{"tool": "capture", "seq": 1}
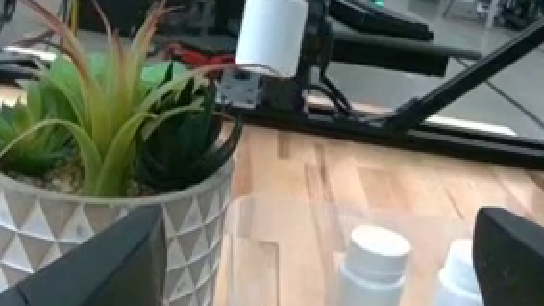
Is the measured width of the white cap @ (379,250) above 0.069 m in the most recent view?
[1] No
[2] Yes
1

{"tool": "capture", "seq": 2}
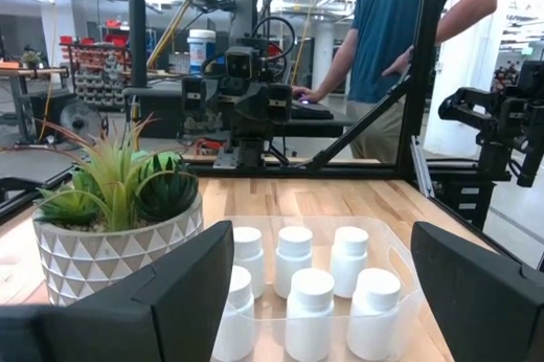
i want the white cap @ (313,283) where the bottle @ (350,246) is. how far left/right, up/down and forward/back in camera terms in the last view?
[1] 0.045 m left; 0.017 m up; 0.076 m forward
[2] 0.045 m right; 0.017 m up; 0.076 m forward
2

